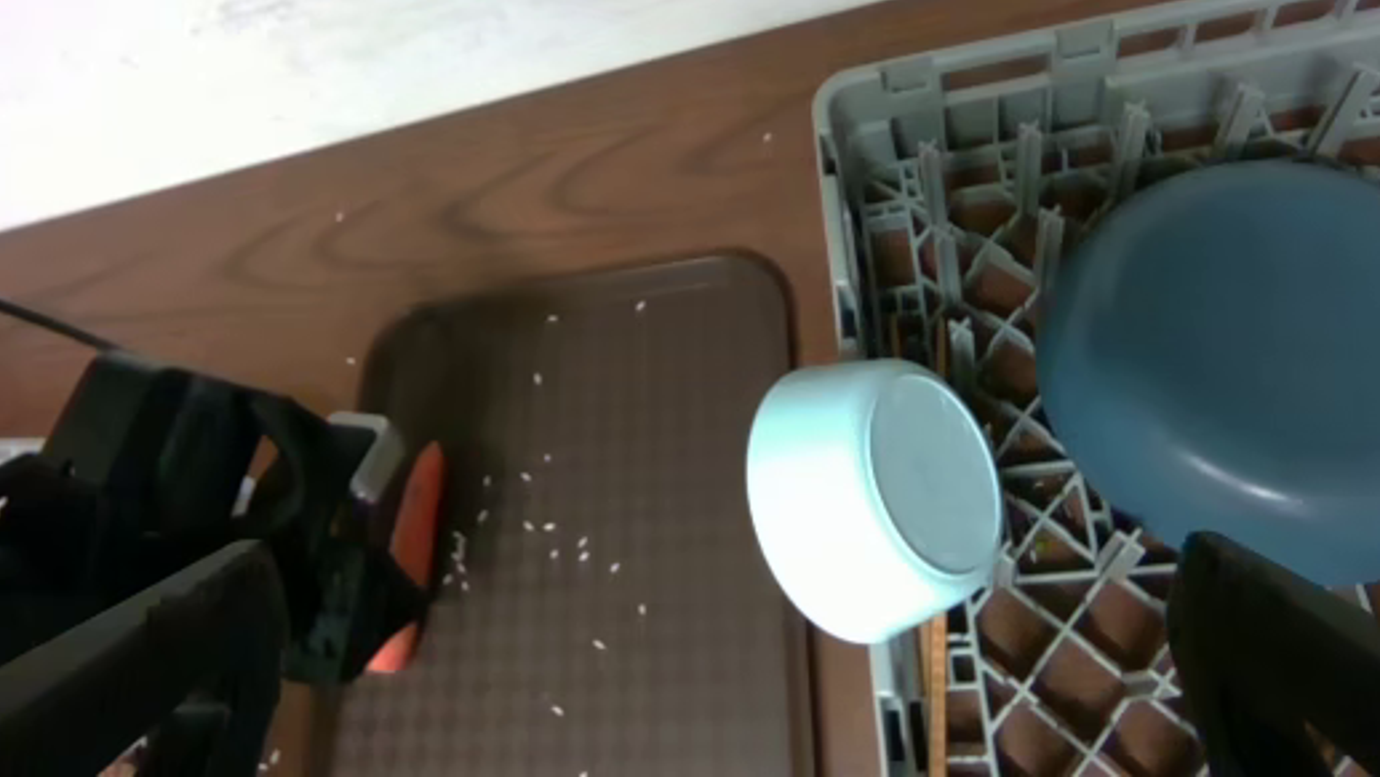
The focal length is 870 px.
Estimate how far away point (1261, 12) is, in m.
0.458
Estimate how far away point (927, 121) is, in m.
0.519
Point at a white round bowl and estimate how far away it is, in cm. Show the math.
Position in the image: (876, 505)
Edge pixels: (831, 368), (917, 624)
Span in the image = √((917 - 831)² + (624 - 368)²) = 270 px
Physical span ≈ 10.4 cm
Depth = focal length · physical span / span in the image = 870 · 10.4 / 270 = 33.5 cm
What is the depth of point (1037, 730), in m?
0.412
